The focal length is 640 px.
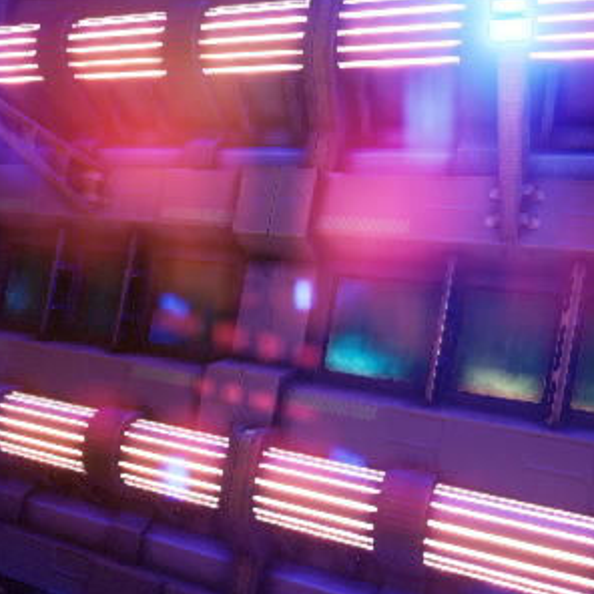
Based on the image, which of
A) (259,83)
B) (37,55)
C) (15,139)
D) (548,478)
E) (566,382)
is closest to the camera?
(548,478)

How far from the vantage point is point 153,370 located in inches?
289

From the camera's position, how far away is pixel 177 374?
723cm

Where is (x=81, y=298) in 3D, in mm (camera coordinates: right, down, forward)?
(-3001, 49, 8704)

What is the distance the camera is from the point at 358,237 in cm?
693

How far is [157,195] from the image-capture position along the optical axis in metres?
7.84

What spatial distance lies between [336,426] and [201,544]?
2205 millimetres

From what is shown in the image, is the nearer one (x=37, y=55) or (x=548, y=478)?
(x=548, y=478)

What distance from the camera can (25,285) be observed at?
916cm

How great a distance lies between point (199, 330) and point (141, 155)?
238cm

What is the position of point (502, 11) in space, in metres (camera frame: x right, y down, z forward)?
(1.12, -1.55, 3.88)

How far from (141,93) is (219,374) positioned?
3725 mm

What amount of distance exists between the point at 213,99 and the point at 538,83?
353 centimetres

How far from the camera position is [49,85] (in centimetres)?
834

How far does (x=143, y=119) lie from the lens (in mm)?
8577

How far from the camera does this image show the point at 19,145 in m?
6.86

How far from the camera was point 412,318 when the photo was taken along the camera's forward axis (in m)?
7.23

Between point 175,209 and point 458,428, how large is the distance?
160 inches

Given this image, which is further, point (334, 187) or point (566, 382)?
point (334, 187)

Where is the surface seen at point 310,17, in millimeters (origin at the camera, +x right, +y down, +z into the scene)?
(91, -2771, 6915)

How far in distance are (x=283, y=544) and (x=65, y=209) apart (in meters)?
5.03

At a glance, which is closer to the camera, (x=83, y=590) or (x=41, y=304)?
(x=83, y=590)

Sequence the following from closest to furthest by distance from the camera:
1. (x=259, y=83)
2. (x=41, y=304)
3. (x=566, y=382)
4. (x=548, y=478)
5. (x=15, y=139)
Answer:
(x=548, y=478) < (x=566, y=382) < (x=15, y=139) < (x=259, y=83) < (x=41, y=304)
